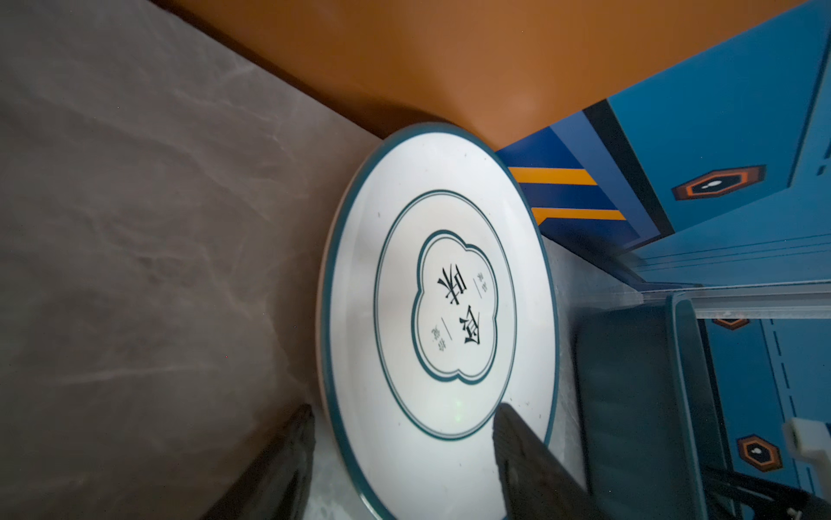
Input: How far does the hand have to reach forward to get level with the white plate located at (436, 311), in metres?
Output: Around 0.053 m forward.
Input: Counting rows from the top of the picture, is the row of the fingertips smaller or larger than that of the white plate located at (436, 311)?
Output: The row number is larger for the fingertips.
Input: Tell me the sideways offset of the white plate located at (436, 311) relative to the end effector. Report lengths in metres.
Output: Roughly 0.015 m to the right.
